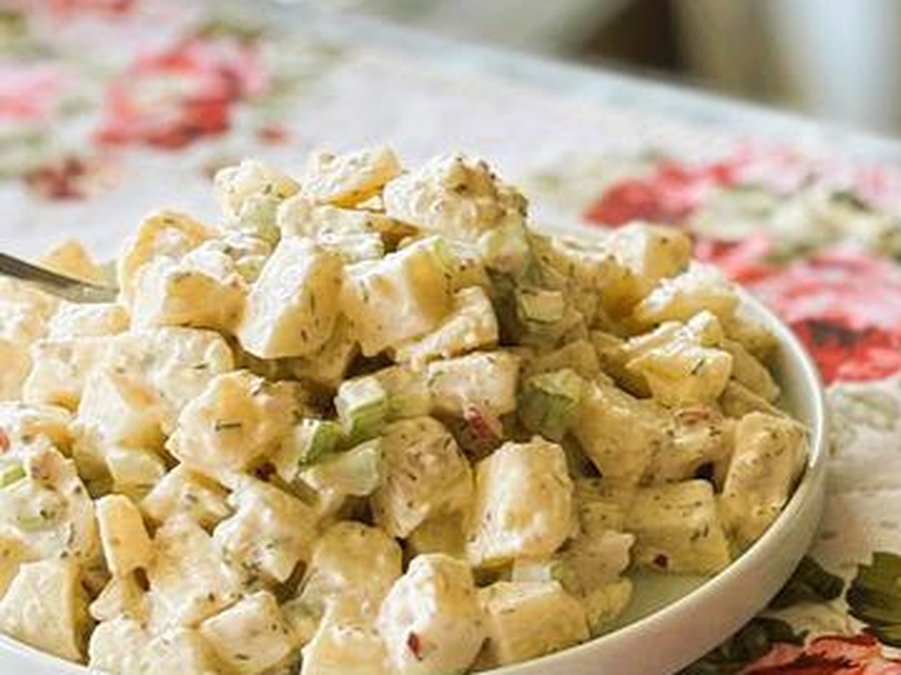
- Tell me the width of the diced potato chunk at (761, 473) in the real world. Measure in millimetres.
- 14 millimetres
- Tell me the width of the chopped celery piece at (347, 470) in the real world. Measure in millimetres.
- 9 millimetres
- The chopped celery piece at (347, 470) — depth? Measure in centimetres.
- 66.7 centimetres
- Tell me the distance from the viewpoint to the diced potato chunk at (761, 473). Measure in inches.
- 27.6 inches
